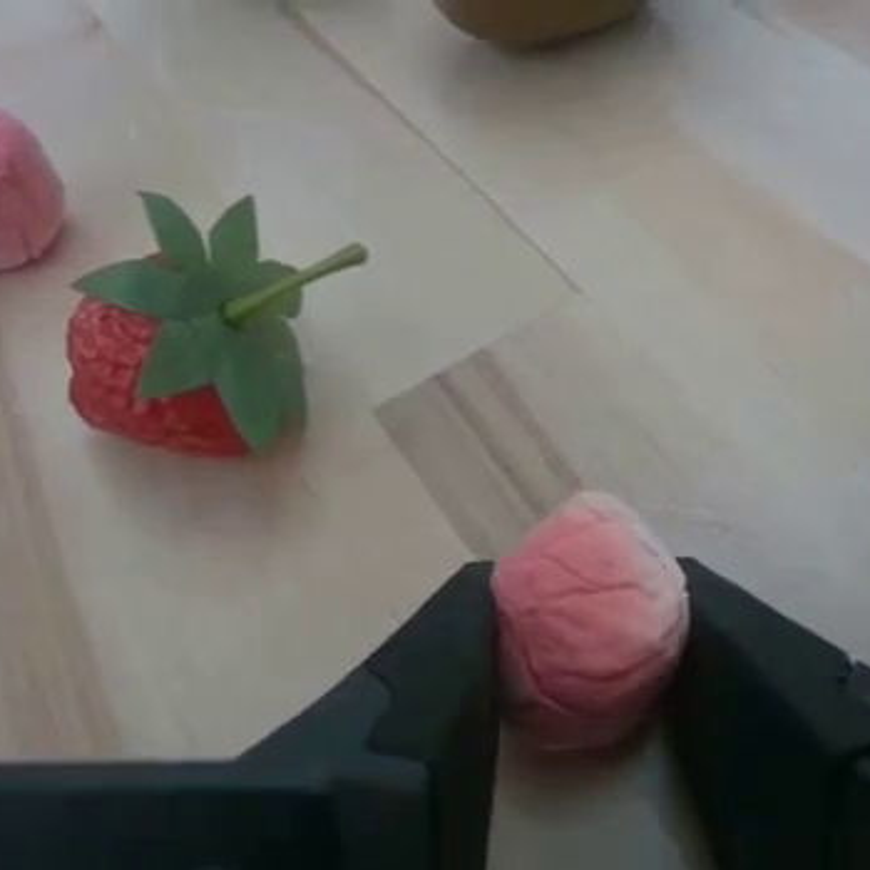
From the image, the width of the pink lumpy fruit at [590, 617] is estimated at 25mm.
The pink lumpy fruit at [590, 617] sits 88mm from the camera.
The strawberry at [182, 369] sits 115mm from the camera.
